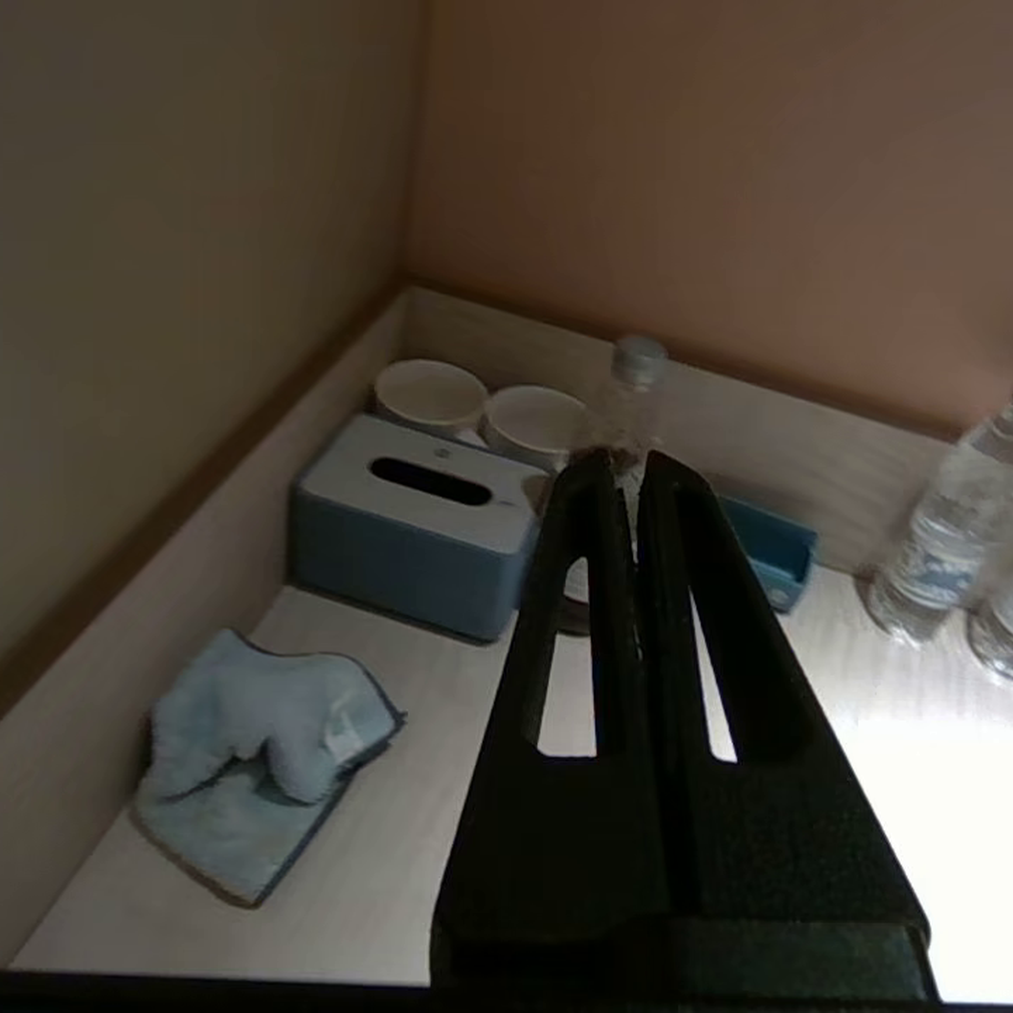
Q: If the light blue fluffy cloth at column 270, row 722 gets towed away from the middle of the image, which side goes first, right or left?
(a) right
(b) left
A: (b)
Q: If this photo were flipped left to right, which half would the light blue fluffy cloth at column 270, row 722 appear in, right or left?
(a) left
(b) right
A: (b)
